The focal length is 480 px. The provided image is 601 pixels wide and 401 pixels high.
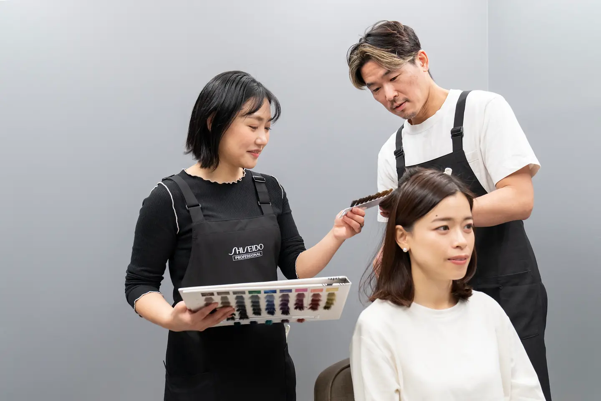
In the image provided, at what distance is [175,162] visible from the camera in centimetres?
223

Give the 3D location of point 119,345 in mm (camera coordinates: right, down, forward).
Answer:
(-806, 645, 2146)

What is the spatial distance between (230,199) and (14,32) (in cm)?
133

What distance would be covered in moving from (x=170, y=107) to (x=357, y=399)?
1.51 metres

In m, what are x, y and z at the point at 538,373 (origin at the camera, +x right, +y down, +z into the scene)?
(0.76, 0.55, 1.53)

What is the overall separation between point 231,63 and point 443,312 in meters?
1.49

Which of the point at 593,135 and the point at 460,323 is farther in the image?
the point at 593,135

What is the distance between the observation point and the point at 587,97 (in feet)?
6.64

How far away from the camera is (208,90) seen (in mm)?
1476

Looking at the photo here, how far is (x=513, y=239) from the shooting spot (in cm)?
159

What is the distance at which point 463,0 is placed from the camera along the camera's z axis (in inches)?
101

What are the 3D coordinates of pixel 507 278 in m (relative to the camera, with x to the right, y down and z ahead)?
(0.67, 0.26, 1.57)

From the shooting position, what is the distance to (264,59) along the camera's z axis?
2.30 meters

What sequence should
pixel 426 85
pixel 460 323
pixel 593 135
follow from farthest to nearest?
pixel 593 135 > pixel 426 85 > pixel 460 323

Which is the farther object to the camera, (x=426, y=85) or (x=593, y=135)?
(x=593, y=135)

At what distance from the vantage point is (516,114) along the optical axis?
244 cm

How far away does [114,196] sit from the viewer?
2148 mm

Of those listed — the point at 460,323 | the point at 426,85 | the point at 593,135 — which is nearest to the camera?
the point at 460,323

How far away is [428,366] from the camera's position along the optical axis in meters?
1.32

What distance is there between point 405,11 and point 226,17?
0.93m

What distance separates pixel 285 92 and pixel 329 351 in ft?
4.20

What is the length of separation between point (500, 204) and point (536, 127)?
42.1 inches

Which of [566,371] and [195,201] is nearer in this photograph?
[195,201]
